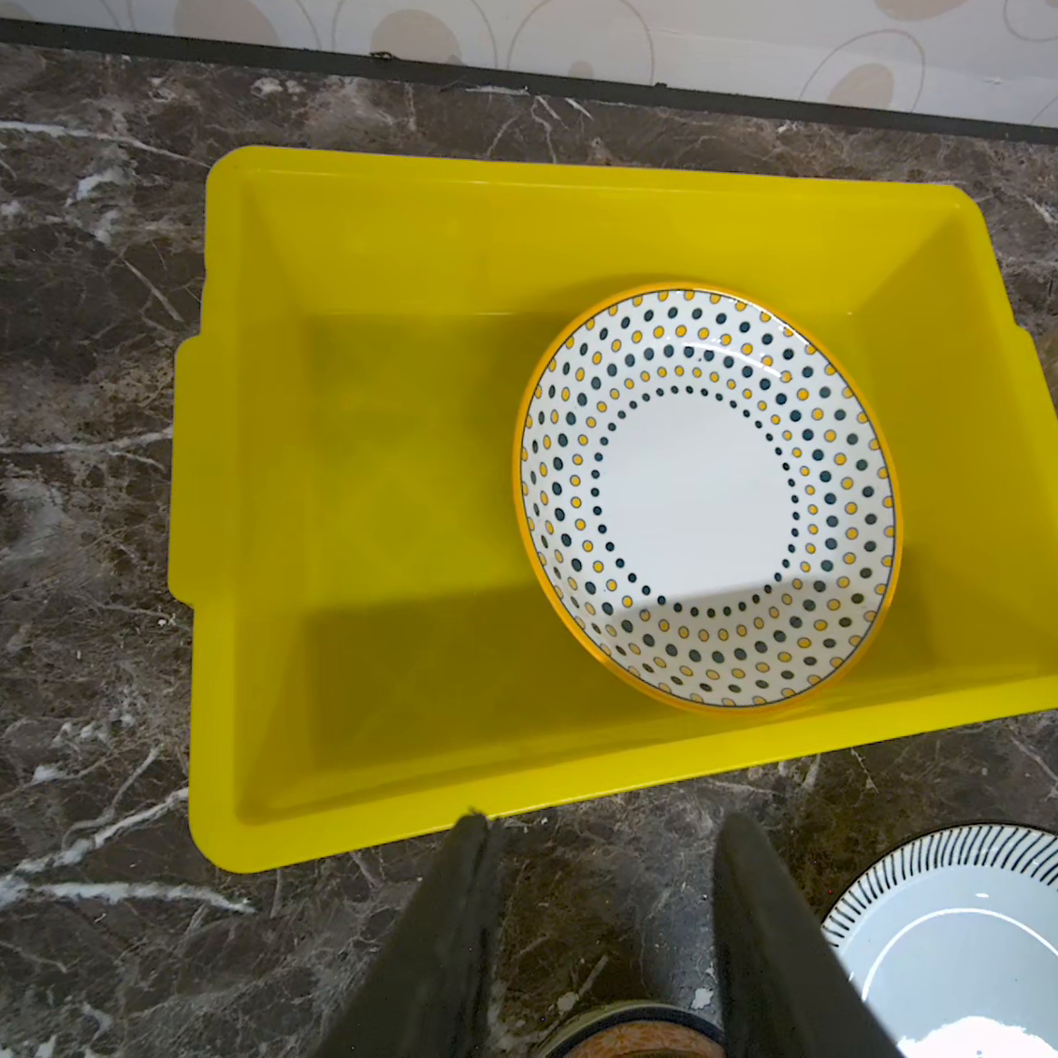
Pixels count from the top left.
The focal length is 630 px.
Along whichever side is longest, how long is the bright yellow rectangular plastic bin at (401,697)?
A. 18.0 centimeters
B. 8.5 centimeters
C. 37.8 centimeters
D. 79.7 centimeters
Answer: C.
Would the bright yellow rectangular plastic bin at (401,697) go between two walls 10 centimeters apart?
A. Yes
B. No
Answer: B.
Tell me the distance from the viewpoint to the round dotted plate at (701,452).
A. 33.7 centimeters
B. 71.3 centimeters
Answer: A.
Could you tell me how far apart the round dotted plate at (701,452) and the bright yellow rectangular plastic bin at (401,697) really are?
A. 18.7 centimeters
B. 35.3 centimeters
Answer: A.
